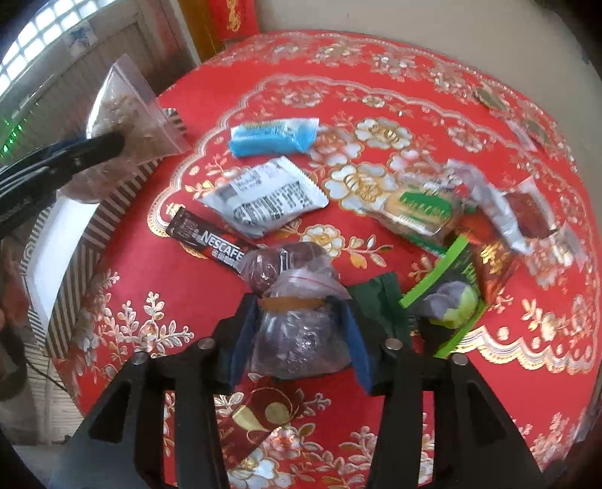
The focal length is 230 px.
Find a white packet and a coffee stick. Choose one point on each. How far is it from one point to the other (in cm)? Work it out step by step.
White packet: pixel (267, 199), depth ≈ 15.8 cm
Coffee stick: pixel (211, 241), depth ≈ 16.2 cm
Gap across the image ≈ 5.1 cm
Depth gap = 16.2 - 15.8 = 0.4 cm
Total distance = √(gap across the image² + depth gap²) = √(5.1² + 0.4²) = 5.1 cm
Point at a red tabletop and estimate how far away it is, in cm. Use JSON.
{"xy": [376, 94], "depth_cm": 23.5}
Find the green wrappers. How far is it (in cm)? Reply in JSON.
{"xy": [448, 301], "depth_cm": 10.3}
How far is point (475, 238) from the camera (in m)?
0.124
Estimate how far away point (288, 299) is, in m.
0.106
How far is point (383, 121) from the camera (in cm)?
21.1
